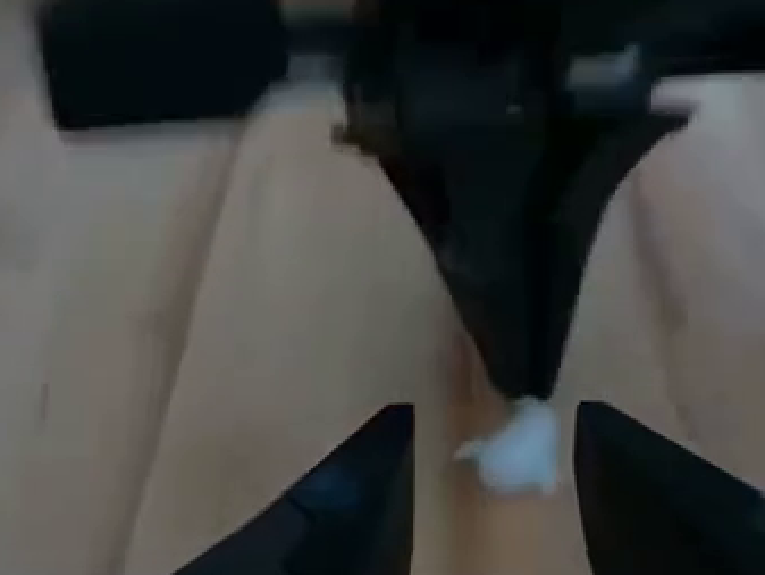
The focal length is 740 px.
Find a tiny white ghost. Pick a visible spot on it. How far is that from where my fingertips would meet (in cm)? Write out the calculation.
Where the fingertips would meet: pixel (495, 431), depth ≈ 10.9 cm
Tiny white ghost: pixel (518, 453), depth ≈ 18.7 cm
Ahead = object depth − fingertip depth = 18.7 − 10.9 = 7.8 cm
Right of the fingertips ≈ 1.3 cm
Down from the fingertips ≈ 1.9 cm
Total distance = √(ahead² + right² + down²) = √(7.8² + 1.3² + 1.9²) = 8.1 cm
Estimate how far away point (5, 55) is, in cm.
31.8
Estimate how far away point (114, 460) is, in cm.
18.0
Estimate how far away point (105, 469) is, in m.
0.18
